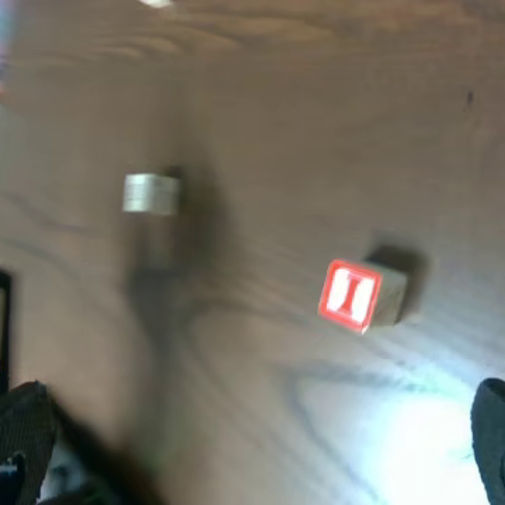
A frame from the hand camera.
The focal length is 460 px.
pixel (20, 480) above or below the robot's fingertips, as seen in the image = below
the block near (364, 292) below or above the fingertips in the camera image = above
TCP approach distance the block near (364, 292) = 12.1 centimetres
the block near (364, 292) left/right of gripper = right
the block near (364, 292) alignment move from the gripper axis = right 5.2 centimetres, down 3.9 centimetres
